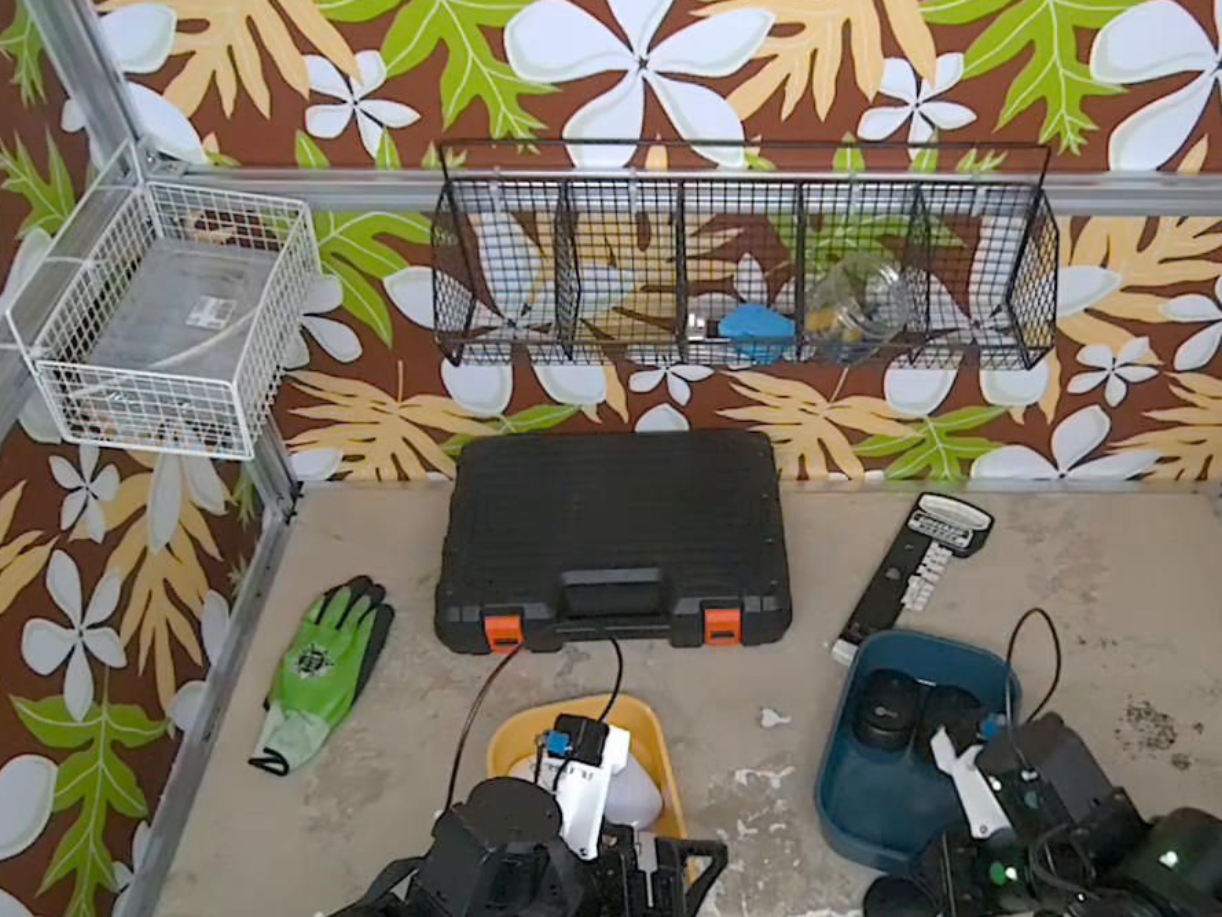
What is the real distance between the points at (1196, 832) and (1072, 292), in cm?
65.2
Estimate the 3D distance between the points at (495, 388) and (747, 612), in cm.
40.2
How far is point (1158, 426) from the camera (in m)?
1.197
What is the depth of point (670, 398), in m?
1.168
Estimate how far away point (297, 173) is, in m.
0.951
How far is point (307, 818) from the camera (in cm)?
96.0
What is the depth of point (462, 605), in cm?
102.4
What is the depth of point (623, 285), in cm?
101.0
